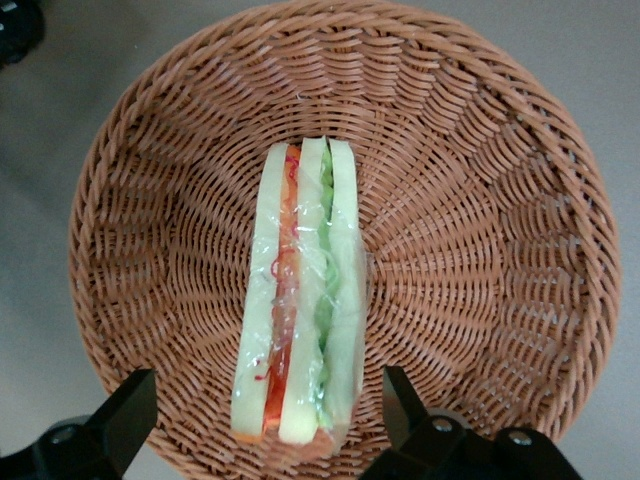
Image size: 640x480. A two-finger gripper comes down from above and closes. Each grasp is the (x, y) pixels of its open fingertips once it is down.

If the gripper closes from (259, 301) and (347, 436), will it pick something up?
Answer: No

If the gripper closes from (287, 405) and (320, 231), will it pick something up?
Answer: No

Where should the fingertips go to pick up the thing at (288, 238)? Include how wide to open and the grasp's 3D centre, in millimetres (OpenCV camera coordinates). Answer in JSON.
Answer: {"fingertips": [[217, 310], [399, 325]], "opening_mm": 77, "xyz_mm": [-7, 30, 162]}

